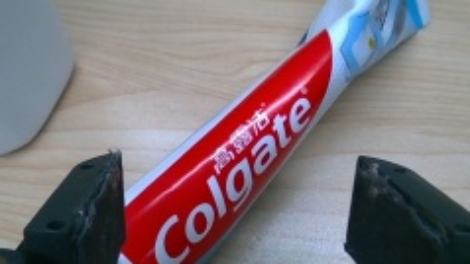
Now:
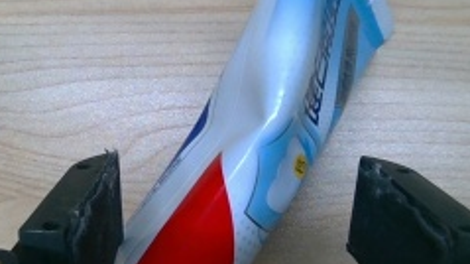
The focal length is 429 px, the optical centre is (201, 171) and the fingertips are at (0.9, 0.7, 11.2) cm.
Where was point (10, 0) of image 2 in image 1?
out of view
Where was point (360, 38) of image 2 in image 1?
[408, 14]
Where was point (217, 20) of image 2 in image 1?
[308, 7]
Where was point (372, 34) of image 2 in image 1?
[415, 16]
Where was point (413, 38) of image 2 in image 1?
[443, 27]
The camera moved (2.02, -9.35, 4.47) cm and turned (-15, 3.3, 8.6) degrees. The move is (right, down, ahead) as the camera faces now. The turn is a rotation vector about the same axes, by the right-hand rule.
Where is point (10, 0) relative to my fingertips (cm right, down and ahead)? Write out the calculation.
In image 1: out of view, so can't triangulate
Estimated depth: about 15.8 cm
Right of the camera = (x - centre x) * depth / focal length = (10 - 201) * 15.8 / 429 = -7.0 cm
Down from the camera = (y - centre y) * depth / focal length = (0 - 171) * 15.8 / 429 = -6.3 cm
From the fingertips = (right, down, depth) - fingertips = (-7.0, -6.3, 15.8) - (0.9, 0.7, 11.2) = (-7.9, -7.0, 4.6) cm
Would closing now pinch that exact spot? no
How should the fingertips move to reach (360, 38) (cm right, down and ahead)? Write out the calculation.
In image 1: (408, 14)
Lens distortion: small
With the camera's turn undone = (408, 14) rotated by (15, -3.3, -8.6) degrees = (370, -157)
Shift in y = -157 - 38 = -195 px
Pixels from centre = -157 - 171 = -328 px
Depth = (focal length * move down - pixels from centre * move ahead) / shift = (429 * (-9.35) - (-328) * 4.47) / (-195) = (-4011.15 - (-1466.16)) / (-195) = -2544.99 / (-195) = 13.1 cm
Right of the camera = (x - centre x) * depth / focal length = (360 - 201) * 13.1 / 429 = 4.9 cm
Down from the camera = (y - centre y) * depth / focal length = (38 - 171) * 13.1 / 429 = -4.1 cm
From the fingertips = (right, down, depth) - fingertips = (4.9, -4.1, 13.1) - (0.9, 0.7, 11.2) = (4.0, -4.8, 1.9) cm
Would closing now pinch that exact spot? no
